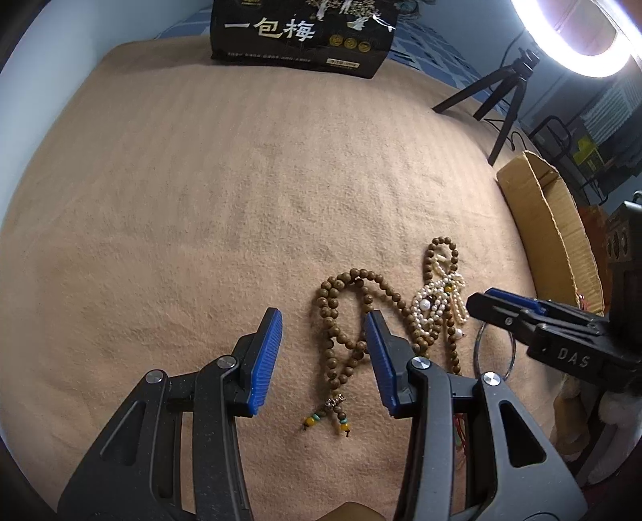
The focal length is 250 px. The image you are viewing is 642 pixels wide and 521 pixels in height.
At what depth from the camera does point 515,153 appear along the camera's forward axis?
0.347 m

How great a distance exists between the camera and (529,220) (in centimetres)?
22.3

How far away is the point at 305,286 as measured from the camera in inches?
6.29

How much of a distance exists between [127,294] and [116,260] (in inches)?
1.09

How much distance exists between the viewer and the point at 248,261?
0.514 ft

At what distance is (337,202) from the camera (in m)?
0.191

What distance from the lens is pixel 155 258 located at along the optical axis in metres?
0.140

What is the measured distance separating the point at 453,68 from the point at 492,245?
2.186ft

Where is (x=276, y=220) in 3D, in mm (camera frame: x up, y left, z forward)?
(23, 32, 172)

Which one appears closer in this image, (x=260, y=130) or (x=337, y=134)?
(x=260, y=130)

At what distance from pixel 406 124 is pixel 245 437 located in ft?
1.129

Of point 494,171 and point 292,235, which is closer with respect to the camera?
point 292,235

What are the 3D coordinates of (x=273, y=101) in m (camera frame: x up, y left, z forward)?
(0.160, 0.051, 0.222)

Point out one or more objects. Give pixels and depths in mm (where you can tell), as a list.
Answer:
- tripod (501,92): 259 mm
- ring light (578,36)
- pearl strand (437,301)
- black printed bag (301,31)
- brown wooden bead necklace (341,320)

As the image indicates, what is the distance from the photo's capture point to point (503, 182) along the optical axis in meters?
0.262

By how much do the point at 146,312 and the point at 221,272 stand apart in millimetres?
59

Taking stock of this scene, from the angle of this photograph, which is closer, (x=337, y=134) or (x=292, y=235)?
(x=292, y=235)

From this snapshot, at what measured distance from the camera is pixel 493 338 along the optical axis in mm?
180
